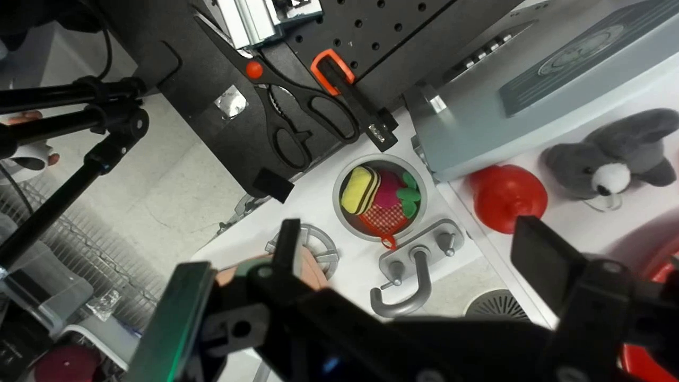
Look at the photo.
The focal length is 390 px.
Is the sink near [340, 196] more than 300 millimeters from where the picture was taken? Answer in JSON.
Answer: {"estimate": true}
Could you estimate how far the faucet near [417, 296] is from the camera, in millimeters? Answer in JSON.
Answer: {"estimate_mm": 562}
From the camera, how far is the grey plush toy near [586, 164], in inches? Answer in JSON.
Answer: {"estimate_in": 8.8}
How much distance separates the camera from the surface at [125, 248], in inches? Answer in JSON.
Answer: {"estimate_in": 53.2}
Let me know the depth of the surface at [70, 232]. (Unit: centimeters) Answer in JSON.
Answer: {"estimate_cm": 128.1}
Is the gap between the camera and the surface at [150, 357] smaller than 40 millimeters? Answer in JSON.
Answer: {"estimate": false}
